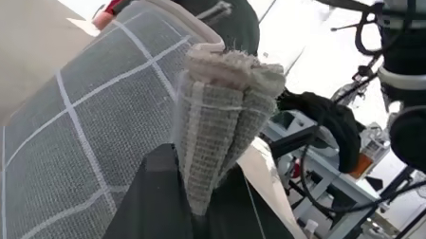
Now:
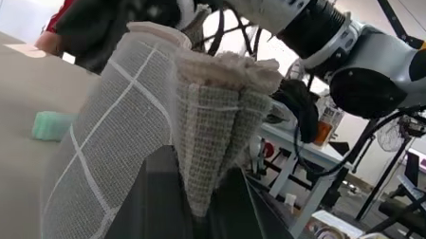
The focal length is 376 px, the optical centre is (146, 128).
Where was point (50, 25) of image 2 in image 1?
[110, 6]
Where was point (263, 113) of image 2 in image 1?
on the gripper
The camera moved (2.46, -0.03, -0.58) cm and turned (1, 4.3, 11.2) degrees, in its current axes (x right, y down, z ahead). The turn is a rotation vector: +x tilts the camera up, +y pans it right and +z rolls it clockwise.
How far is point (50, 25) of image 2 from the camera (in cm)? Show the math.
Same point in image 1: (110, 6)
Lens distortion: small
Without the rotation = (110, 6) rotated by (-1, -4.3, -11.2) degrees = (59, 24)
Disparity in x = 59 - 50 = 9 px, too small to triangulate
Depth by eye ~ 102.2 cm
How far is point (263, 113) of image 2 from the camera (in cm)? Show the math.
Same point in image 1: it moves with the camera, so can't triangulate
Depth by eye ~ 6.6 cm
